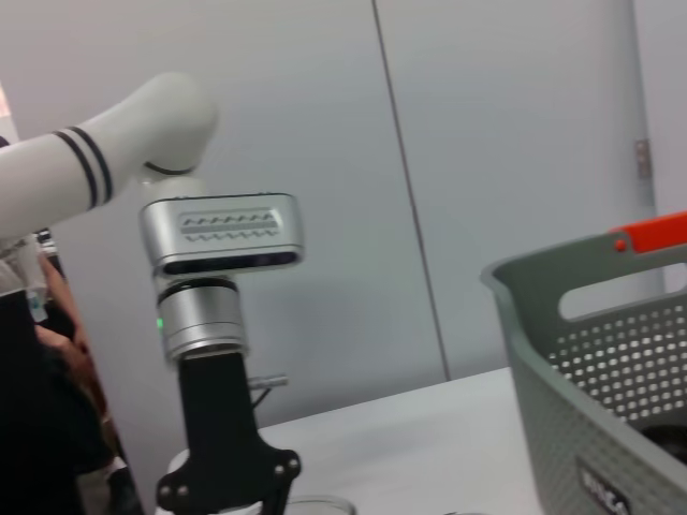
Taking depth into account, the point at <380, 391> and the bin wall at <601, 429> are 48.1 cm apart.
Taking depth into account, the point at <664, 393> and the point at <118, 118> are 48.5 cm apart.
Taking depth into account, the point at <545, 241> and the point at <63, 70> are 55.7 cm apart.
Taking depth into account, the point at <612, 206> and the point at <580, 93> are 13.6 cm apart.
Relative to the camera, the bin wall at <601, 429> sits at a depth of 31.4 cm.
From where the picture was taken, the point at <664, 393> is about 54.3 cm away.
